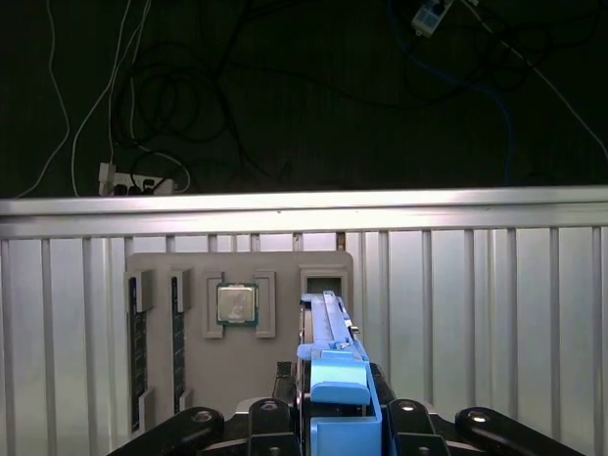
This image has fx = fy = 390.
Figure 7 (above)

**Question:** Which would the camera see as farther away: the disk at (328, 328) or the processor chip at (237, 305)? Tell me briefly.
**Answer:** The processor chip.

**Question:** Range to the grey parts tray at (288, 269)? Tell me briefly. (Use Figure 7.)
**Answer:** Approximately 13.8 inches.

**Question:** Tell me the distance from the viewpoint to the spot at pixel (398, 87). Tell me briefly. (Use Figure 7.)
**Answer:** Somewhere near 46.6 inches.

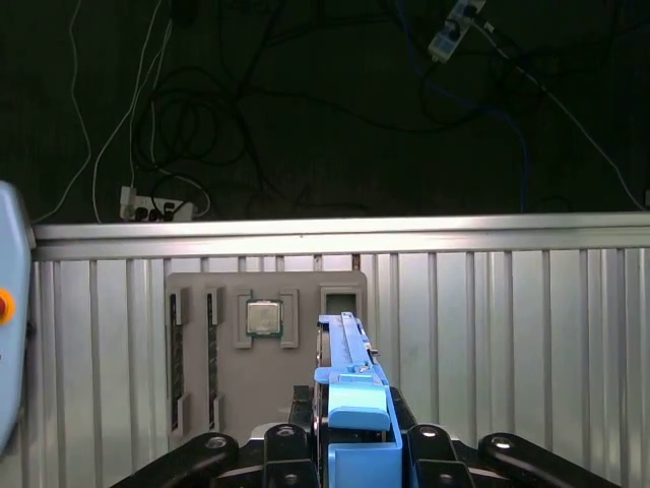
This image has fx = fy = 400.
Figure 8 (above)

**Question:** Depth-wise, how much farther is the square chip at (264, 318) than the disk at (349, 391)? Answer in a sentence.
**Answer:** My estimate is 10.7 inches.

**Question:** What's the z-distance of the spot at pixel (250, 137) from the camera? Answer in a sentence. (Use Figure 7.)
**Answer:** The depth is 46.9 inches.

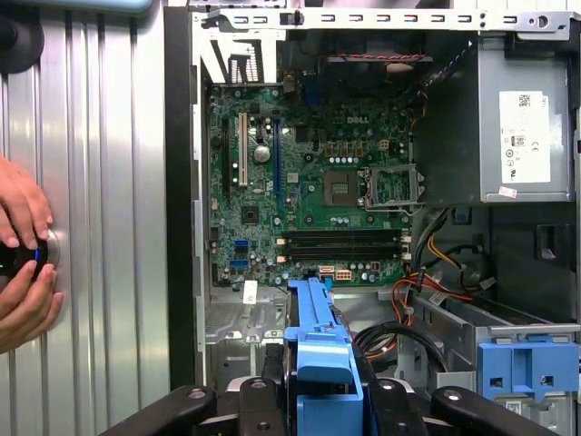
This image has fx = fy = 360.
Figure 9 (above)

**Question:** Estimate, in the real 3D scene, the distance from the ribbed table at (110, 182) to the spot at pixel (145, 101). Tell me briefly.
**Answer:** 4.3 inches

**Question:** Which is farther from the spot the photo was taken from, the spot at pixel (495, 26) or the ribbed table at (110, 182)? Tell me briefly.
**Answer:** Looks like the ribbed table at (110, 182).

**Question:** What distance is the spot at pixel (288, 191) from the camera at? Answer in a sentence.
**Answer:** I'd say 17.2 inches.

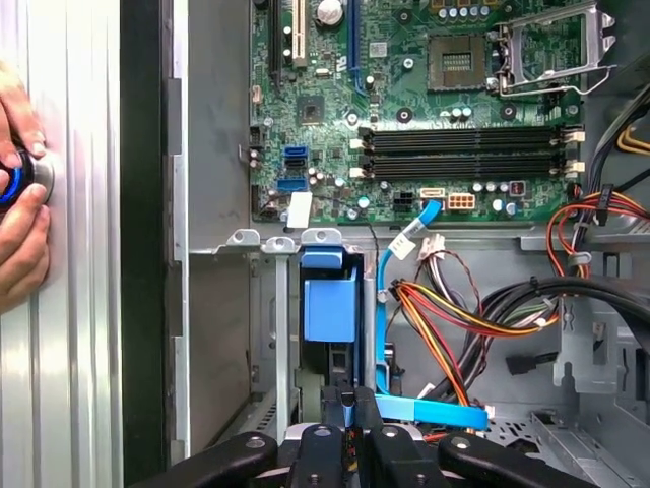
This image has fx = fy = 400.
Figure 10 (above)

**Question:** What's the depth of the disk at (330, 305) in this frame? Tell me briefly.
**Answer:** Estimated at 6.8 inches.

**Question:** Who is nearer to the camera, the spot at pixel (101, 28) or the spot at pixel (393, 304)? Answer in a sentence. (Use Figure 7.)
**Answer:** The spot at pixel (393, 304) is closer to the camera.

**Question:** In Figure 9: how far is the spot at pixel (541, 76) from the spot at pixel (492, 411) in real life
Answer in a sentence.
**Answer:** It's about 12.3 inches.

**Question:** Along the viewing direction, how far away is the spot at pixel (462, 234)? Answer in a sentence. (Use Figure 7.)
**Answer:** I'd estimate 14.0 inches.

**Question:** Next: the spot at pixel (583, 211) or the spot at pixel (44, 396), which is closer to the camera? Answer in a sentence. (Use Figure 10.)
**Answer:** Pretty sure it's the spot at pixel (583, 211).

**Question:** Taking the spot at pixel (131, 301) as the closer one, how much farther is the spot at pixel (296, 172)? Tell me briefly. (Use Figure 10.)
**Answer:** 5.9 inches.

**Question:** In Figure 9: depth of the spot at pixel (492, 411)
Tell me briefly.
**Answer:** Maybe 3.8 inches.

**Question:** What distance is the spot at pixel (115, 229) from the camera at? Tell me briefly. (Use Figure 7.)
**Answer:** 14.2 inches or so.

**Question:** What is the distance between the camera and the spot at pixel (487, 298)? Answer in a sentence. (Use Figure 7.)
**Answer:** I'd say 14.0 inches.

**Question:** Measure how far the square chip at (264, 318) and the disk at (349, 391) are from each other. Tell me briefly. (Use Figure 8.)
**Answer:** 11.1 inches or so.

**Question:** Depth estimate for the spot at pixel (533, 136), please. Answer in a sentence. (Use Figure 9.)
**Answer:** The depth is 11.9 inches.

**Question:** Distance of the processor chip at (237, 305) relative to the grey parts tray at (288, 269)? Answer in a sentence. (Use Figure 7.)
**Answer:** The distance is about 2.2 inches.

